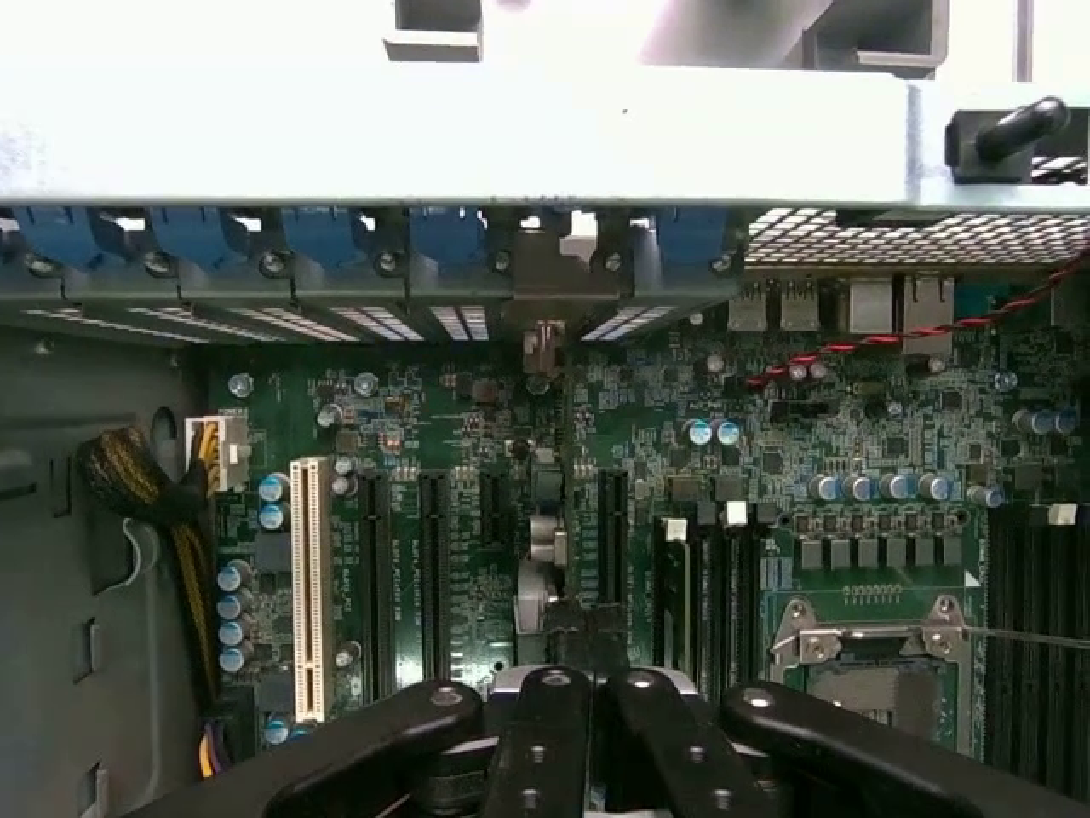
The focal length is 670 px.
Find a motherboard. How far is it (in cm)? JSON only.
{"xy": [789, 532], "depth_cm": 23.8}
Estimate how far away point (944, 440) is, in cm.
24.1
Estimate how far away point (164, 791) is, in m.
0.204
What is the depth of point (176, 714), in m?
0.212
